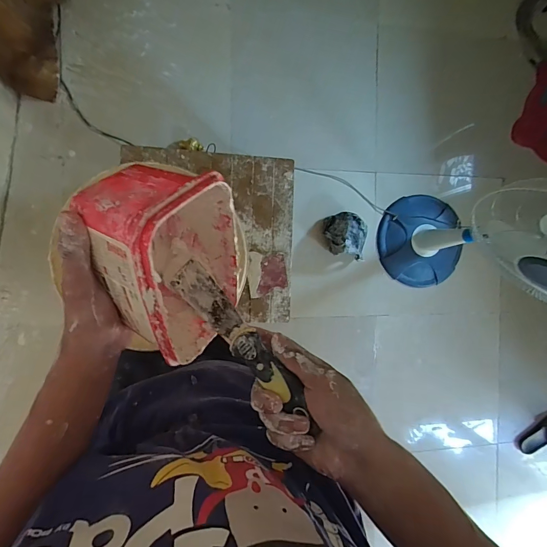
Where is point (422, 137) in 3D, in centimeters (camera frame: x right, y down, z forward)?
(79.8, -73.0, 195.1)

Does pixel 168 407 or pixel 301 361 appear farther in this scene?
pixel 168 407

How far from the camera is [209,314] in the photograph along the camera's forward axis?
358 millimetres

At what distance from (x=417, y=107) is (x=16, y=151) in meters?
1.83

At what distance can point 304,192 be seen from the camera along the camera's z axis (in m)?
1.51

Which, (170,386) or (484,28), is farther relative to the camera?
(484,28)

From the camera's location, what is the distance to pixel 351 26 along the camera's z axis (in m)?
1.45

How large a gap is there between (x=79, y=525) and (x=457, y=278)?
5.420 feet

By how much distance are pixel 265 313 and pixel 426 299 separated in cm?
94.2

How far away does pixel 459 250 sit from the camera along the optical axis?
1.52 m

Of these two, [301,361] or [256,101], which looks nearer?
[301,361]

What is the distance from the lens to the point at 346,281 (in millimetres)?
1543

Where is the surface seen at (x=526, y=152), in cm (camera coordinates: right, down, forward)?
(106.3, -50.7, 152.8)

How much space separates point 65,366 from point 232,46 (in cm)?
145.7

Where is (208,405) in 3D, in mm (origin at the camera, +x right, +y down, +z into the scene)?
(-76, 155, 426)

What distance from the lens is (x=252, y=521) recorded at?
24.0 centimetres

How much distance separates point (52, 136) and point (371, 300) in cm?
140.7

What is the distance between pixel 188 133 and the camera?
4.569 feet

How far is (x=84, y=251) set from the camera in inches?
10.62

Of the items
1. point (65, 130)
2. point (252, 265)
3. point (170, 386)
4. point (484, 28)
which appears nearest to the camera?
point (170, 386)

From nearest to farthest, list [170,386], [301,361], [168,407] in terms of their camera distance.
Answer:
1. [301,361]
2. [168,407]
3. [170,386]

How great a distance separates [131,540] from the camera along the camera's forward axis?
0.24 metres

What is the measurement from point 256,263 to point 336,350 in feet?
2.38
